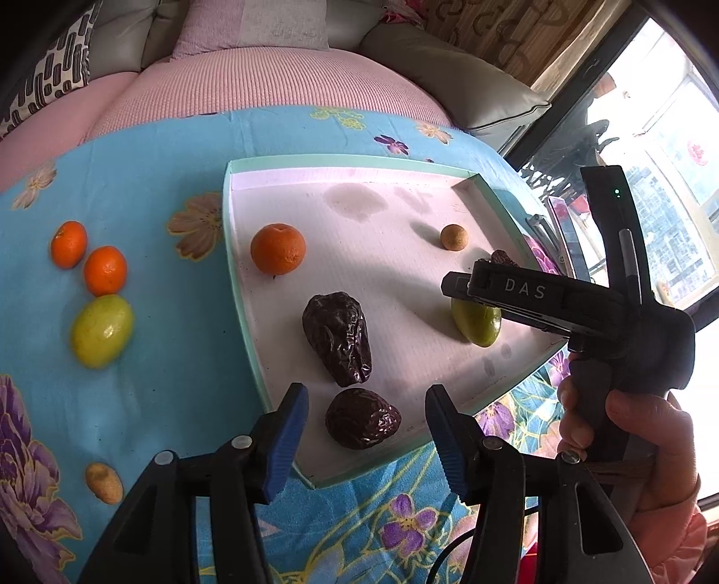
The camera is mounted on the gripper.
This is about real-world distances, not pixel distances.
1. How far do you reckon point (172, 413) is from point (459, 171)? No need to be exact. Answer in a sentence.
distance from point (172, 413) to point (459, 171) is roughly 36 cm
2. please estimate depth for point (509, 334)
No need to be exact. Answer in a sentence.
The distance between the camera and point (509, 334) comes out to 24 cm.
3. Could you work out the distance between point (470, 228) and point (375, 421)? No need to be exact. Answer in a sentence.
Measured in 3D, the distance from point (470, 228) to point (375, 421) is 24 cm.
